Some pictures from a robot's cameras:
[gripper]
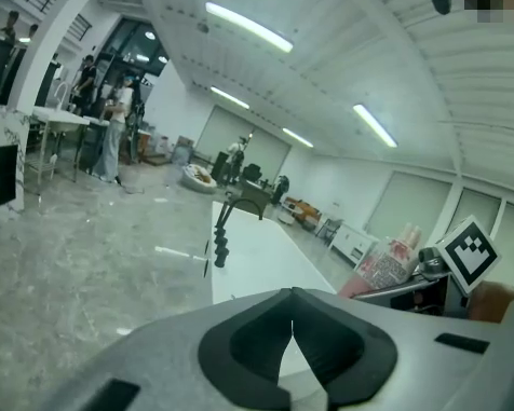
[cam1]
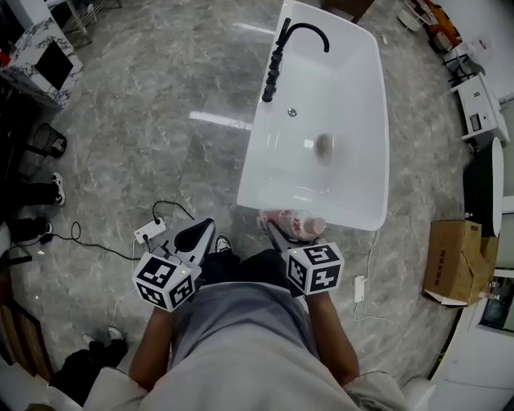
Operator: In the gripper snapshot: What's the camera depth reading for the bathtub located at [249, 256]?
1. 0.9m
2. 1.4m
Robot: 1
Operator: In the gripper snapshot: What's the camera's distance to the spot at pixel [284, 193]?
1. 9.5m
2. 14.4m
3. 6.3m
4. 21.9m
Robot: 3
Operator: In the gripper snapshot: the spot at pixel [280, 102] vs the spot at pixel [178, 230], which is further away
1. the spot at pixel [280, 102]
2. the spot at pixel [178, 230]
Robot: 1
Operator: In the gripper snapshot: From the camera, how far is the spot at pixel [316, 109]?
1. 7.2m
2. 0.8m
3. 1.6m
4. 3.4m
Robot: 4
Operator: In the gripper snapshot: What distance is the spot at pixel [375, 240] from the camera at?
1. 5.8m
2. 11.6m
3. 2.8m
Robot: 3
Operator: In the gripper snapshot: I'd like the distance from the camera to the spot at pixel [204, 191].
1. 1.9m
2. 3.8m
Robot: 2
